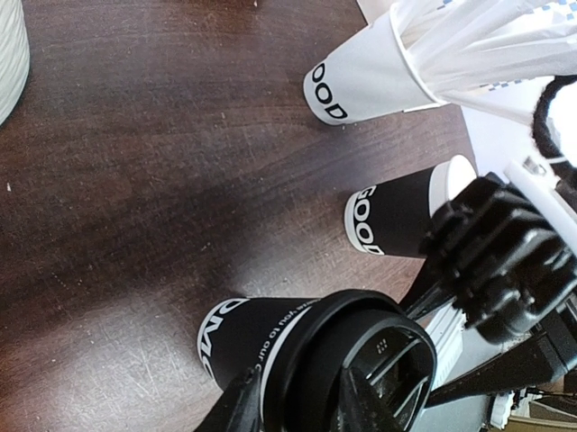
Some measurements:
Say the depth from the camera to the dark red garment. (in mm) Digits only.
Not visible.
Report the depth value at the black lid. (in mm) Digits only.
103
